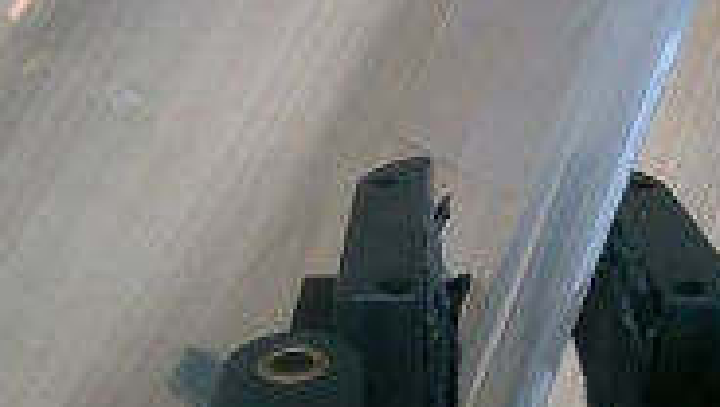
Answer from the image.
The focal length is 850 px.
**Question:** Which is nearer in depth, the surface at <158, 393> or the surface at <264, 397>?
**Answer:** That's the surface at <264, 397>.

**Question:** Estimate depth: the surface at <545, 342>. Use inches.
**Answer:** 3.2 in or so.

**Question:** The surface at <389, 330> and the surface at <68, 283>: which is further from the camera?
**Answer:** The farther one is the surface at <68, 283>.

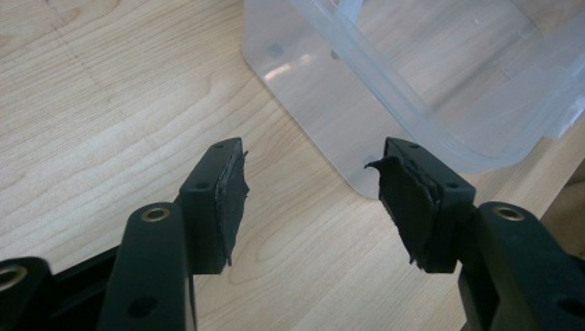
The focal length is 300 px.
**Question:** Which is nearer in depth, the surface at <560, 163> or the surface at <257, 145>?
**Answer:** That's the surface at <257, 145>.

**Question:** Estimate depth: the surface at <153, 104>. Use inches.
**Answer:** 8.3 in or so.

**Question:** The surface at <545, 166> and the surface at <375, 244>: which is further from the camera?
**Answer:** The farther one is the surface at <545, 166>.

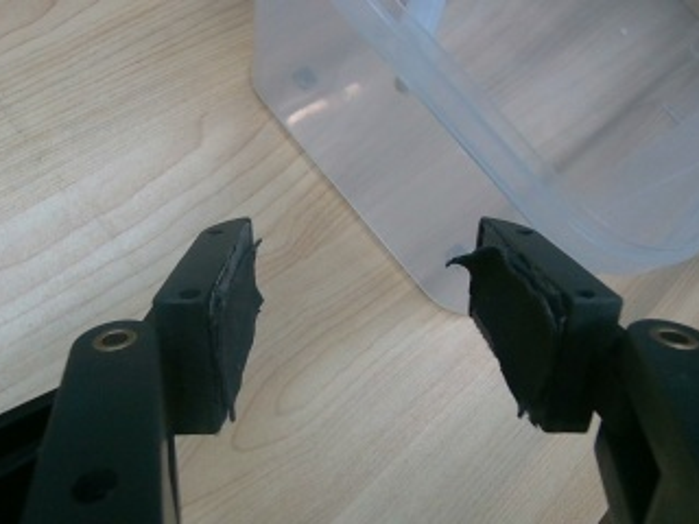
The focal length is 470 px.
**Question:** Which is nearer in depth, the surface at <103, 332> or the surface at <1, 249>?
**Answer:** That's the surface at <103, 332>.

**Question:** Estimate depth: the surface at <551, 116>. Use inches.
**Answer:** 10.9 in or so.

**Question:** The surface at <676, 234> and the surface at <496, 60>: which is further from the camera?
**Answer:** The farther one is the surface at <496, 60>.

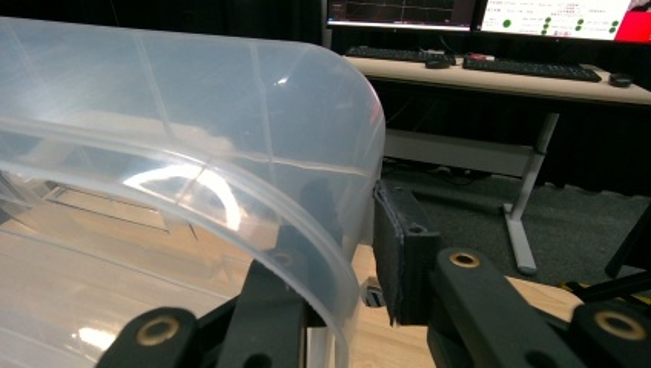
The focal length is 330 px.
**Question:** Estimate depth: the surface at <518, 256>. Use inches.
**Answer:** 54.5 in or so.

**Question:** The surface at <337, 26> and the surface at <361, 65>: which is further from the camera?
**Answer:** The farther one is the surface at <337, 26>.

